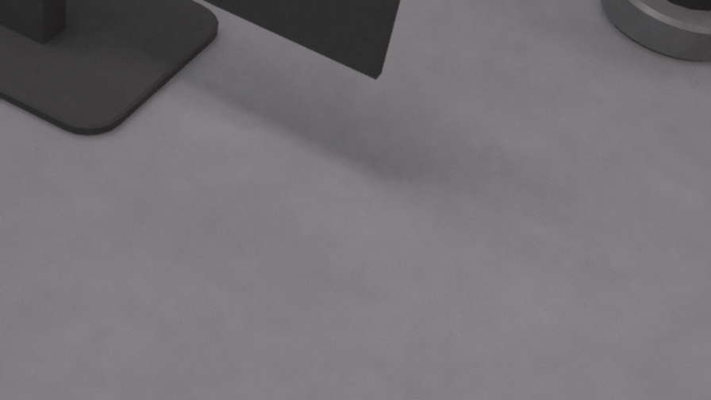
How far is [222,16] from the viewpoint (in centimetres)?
85.1

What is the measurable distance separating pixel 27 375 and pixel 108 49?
0.898 feet

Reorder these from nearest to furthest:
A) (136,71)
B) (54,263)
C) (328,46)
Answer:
1. (54,263)
2. (328,46)
3. (136,71)

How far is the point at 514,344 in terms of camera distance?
67.3 cm

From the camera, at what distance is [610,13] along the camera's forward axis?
942mm

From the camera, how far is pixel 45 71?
2.470ft

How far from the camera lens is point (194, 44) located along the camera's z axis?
804mm

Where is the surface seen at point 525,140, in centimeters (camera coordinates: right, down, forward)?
(12.4, -4.4, 81.4)

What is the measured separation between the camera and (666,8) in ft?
2.999

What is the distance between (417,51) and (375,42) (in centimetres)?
19.3

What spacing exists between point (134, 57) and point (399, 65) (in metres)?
0.200

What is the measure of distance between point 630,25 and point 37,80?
1.572ft

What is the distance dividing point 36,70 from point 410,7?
310 mm

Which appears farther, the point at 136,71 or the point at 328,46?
the point at 136,71

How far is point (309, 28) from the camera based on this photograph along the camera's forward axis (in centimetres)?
69.5

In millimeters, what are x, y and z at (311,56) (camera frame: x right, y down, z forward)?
(-33, -107, 836)

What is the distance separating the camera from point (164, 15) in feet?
2.696

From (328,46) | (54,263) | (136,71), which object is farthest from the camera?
(136,71)

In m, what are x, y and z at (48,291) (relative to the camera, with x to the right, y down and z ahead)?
(-0.174, 0.052, 0.635)

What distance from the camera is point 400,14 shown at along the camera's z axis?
2.945 feet

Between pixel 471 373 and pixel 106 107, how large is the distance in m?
0.296

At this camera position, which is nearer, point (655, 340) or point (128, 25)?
point (655, 340)
